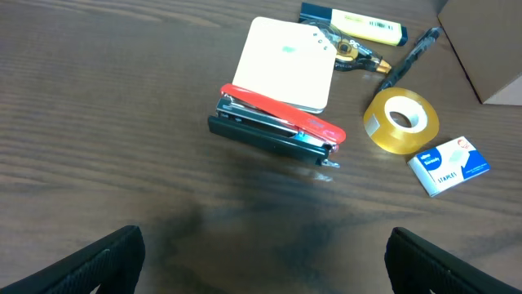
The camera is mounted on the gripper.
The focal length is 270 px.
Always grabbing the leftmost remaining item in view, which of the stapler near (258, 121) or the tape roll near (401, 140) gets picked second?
The tape roll
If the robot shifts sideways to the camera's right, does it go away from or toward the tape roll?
Toward
